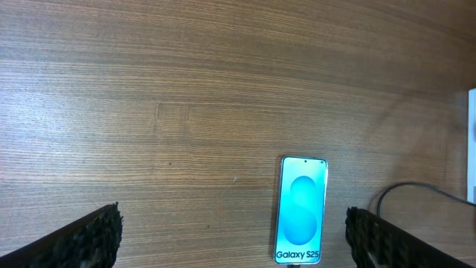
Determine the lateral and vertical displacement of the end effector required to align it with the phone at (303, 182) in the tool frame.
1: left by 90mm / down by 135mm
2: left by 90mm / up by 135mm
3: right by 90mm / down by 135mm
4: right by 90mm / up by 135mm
3
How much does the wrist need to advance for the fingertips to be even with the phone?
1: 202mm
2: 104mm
1
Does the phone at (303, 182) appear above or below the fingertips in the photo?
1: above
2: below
1
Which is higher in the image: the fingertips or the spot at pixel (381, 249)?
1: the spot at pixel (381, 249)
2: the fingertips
2
